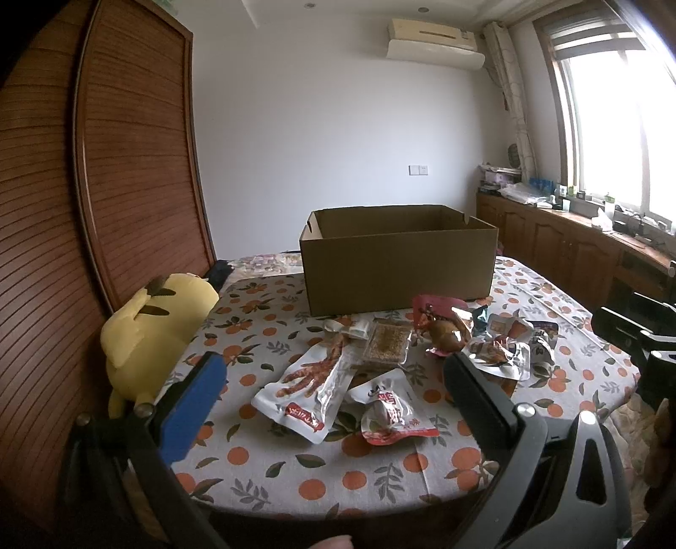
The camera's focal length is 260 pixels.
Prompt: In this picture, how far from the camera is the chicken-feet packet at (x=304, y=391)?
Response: The camera is separated from the chicken-feet packet at (x=304, y=391) by 24.1 cm.

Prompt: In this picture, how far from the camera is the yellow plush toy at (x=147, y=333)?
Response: The camera is separated from the yellow plush toy at (x=147, y=333) by 46.8 cm.

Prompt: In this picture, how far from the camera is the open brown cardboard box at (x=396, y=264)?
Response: The camera is separated from the open brown cardboard box at (x=396, y=264) by 36.3 cm.

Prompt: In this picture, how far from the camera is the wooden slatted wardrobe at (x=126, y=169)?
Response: The camera is separated from the wooden slatted wardrobe at (x=126, y=169) by 56.8 cm.

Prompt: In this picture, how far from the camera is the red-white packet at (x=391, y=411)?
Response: The camera is separated from the red-white packet at (x=391, y=411) by 21.3 cm.

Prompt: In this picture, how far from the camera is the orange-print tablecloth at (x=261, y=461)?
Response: The camera is separated from the orange-print tablecloth at (x=261, y=461) by 18.1 cm.

